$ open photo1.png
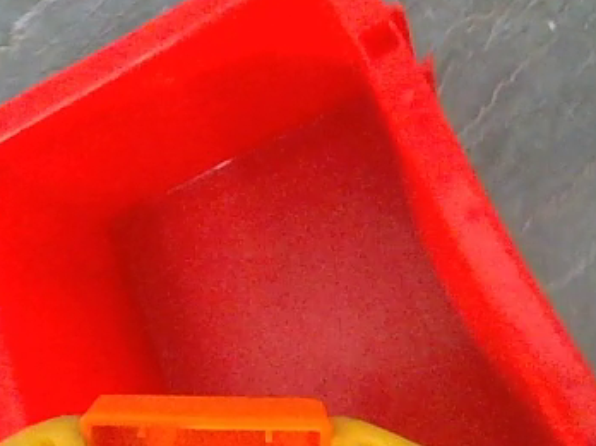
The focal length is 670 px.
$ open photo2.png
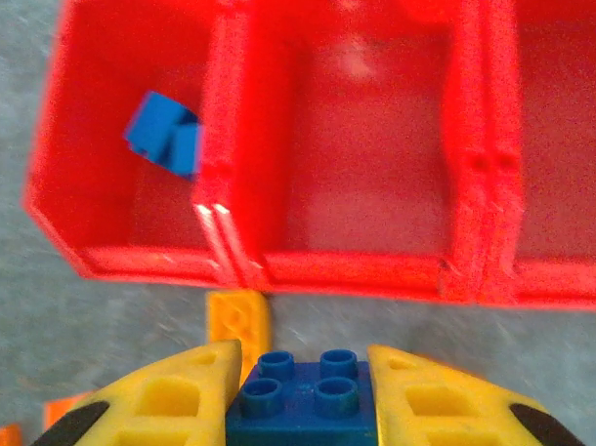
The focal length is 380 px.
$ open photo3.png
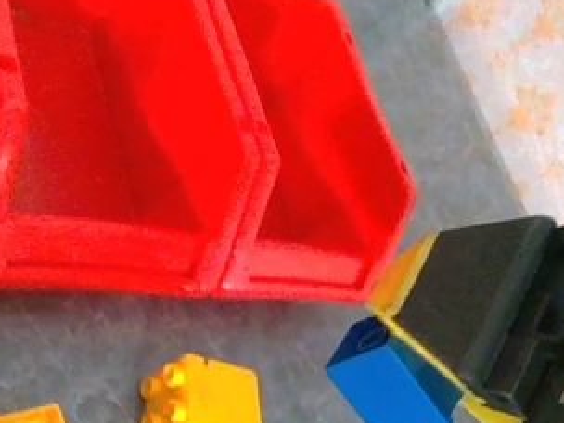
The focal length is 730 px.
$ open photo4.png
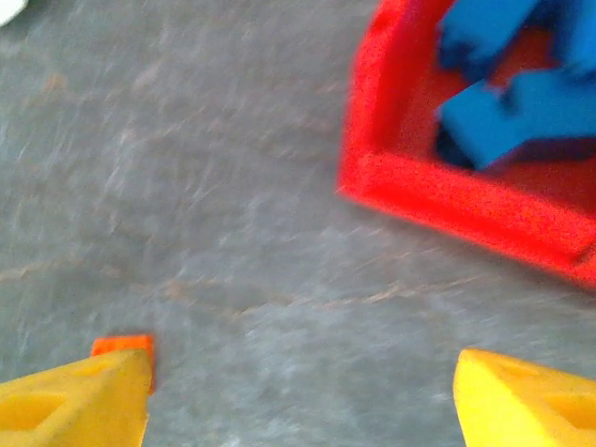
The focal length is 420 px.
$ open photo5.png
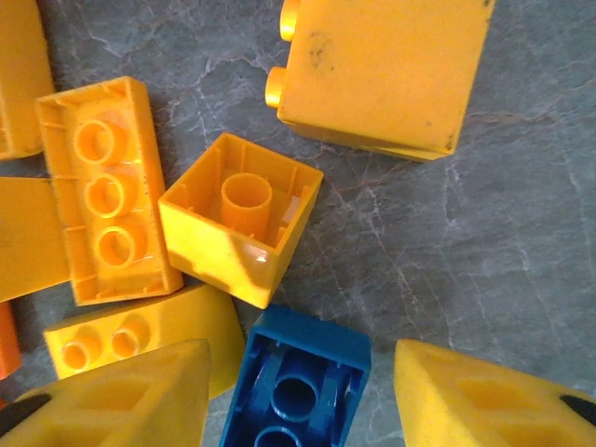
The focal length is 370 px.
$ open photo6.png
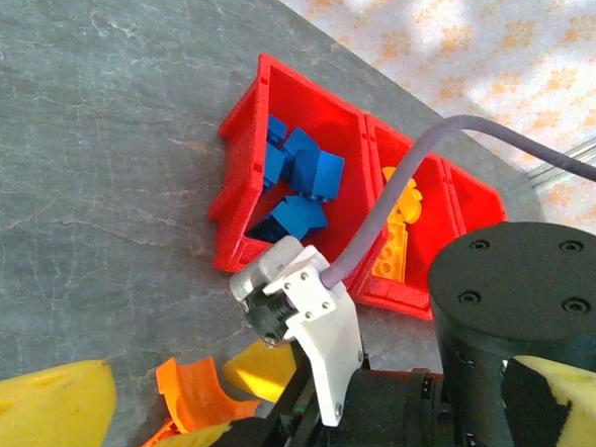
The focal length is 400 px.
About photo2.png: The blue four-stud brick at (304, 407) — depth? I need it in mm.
76mm
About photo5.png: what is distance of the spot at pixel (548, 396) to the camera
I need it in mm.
63mm
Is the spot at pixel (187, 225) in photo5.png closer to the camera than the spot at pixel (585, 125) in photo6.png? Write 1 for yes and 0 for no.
1
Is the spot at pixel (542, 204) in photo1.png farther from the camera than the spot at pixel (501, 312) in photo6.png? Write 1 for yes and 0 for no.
1
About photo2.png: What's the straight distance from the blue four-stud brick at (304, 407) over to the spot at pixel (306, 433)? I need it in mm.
7mm
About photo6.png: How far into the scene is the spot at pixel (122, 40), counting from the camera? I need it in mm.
358mm
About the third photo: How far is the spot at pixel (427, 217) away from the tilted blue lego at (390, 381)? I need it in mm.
334mm
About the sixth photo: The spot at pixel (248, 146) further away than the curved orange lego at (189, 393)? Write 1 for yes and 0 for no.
1
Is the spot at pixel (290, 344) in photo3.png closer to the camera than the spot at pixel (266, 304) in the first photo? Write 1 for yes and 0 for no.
0
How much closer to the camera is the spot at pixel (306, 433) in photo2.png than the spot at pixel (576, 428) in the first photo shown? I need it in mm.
52mm
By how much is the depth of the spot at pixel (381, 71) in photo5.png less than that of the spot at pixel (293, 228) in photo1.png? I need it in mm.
144mm
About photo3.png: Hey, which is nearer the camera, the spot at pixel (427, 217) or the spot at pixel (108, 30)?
the spot at pixel (108, 30)
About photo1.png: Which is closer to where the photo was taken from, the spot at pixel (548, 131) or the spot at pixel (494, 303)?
the spot at pixel (494, 303)
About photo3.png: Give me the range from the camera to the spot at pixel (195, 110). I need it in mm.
335mm
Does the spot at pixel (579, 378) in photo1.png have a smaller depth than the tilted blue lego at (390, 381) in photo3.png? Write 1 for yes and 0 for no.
1
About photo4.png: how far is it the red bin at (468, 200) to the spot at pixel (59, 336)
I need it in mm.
238mm
